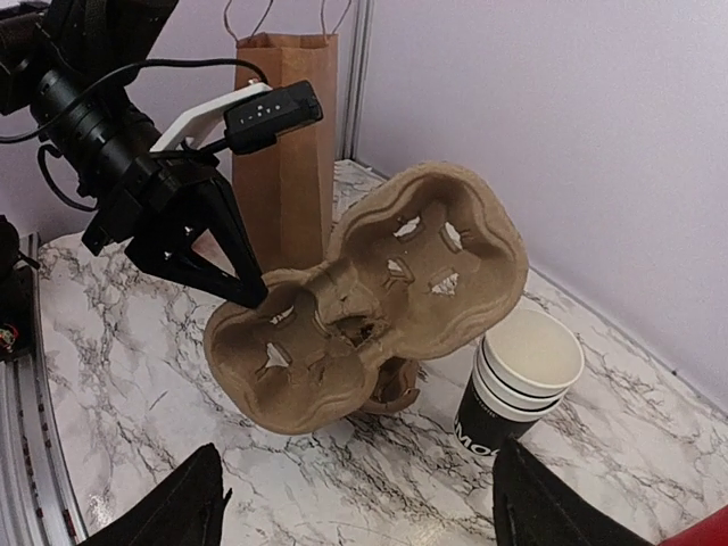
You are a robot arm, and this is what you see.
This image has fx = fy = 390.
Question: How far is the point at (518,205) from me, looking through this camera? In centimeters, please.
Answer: 64.6

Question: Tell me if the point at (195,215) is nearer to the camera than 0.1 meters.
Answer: no

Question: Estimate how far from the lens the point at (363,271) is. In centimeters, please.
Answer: 24.1

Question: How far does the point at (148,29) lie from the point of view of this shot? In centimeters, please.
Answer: 16.1

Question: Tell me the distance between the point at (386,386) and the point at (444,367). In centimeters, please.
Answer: 11.8

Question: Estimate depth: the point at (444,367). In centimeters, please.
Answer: 44.2

